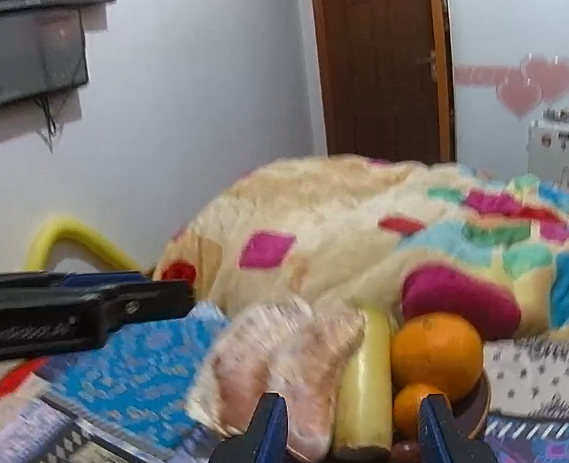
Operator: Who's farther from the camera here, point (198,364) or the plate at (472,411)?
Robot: Point (198,364) is farther.
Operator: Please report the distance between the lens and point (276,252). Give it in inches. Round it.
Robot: Roughly 27 in.
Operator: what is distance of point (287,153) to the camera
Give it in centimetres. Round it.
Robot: Roughly 266 cm.
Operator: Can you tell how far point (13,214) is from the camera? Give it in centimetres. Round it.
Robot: Depth: 112 cm.
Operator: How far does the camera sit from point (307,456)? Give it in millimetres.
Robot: About 199 mm.
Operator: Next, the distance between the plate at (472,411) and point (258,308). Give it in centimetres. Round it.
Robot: Looks like 16 cm.
